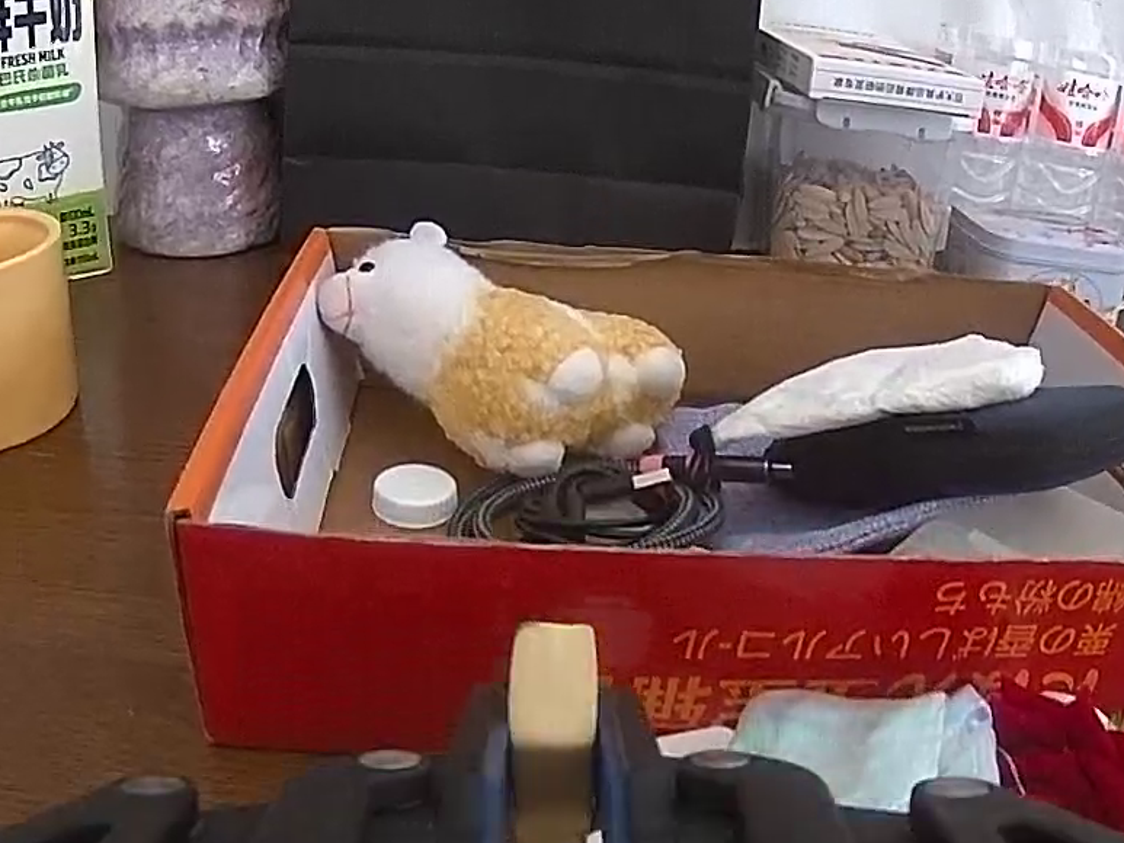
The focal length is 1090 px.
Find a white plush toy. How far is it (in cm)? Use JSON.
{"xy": [525, 381], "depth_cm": 35.8}
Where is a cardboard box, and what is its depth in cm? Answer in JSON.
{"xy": [339, 630], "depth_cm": 24.7}
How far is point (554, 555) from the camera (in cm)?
23.7
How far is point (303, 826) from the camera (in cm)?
8.5
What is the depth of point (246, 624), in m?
0.245
